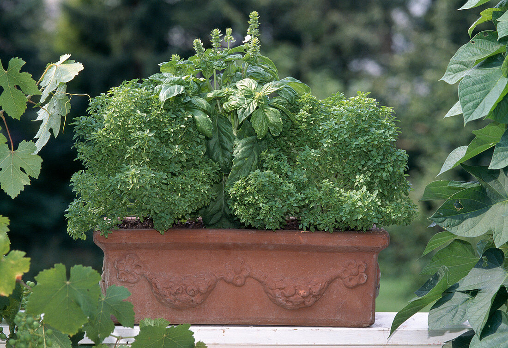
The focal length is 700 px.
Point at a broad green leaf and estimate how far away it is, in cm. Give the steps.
Location: (65, 297)
Opposite edges: (30, 313), (100, 279)
Apparent span = sqrt((100 - 30)**2 + (313 - 279)**2) = 78 px
Actual span ~ 9.7 cm
Depth = focal length * actual span / apparent span = 700 * 9.7 / 78 = 87.1 cm
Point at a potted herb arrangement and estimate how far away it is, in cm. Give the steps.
Location: (239, 192)
Opposite edges: (76, 149), (409, 220)
Apparent span = sqrt((409 - 76)**2 + (220 - 149)**2) = 340 px
Actual span ~ 56.8 cm
Depth = focal length * actual span / apparent span = 700 * 56.8 / 340 = 116.9 cm
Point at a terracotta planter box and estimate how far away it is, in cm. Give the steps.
Location: (248, 275)
Opposite edges: (103, 269), (377, 281)
Apparent span = sqrt((377 - 103)**2 + (281 - 269)**2) = 274 px
Actual span ~ 45.8 cm
Depth = focal length * actual span / apparent span = 700 * 45.8 / 274 = 117.0 cm
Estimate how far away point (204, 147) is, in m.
1.178
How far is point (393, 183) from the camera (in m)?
1.193
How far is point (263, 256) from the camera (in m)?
1.161
